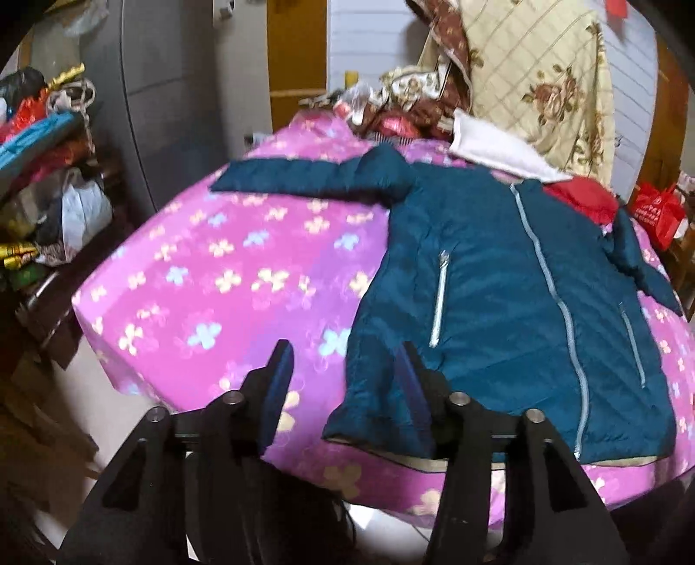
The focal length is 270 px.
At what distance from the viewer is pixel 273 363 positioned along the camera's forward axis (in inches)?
3.82

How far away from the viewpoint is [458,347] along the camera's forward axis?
23.8 cm

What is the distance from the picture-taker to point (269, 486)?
0.17 metres

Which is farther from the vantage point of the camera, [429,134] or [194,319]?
[429,134]

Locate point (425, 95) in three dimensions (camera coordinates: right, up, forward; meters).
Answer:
(0.319, 0.747, 0.833)

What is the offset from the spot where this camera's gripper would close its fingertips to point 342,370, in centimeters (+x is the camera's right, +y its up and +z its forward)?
(-0.2, -4.8, 12.0)

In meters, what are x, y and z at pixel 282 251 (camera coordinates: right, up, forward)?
(-0.089, 0.047, 0.377)

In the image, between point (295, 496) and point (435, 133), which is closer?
point (295, 496)

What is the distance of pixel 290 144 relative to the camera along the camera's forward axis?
0.69m

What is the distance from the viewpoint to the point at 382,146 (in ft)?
1.71

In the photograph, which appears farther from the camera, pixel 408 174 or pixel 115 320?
pixel 408 174

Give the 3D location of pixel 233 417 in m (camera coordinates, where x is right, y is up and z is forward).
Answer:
(-0.033, -0.039, 0.067)

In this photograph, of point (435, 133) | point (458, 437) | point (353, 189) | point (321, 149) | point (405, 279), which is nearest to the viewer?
point (458, 437)

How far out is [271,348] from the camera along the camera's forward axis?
265mm

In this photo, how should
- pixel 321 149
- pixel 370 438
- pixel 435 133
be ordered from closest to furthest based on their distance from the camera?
pixel 370 438 < pixel 321 149 < pixel 435 133

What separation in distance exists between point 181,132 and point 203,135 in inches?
7.10

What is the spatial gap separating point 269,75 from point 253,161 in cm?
97.5

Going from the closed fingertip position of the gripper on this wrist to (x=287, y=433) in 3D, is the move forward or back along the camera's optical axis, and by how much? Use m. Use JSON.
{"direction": "forward", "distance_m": 0.073}

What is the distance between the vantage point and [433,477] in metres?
0.17

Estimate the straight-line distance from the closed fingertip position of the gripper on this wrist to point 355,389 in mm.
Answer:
72

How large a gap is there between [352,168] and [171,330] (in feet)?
1.40

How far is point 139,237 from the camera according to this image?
41.8 centimetres

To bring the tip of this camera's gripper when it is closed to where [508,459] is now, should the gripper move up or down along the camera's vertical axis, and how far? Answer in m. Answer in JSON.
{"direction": "down", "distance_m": 0.021}

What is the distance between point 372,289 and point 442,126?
89.1 centimetres

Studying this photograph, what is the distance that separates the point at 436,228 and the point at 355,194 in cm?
19.3

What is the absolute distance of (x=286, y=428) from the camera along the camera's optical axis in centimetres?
20.7

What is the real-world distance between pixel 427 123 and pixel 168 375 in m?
1.06
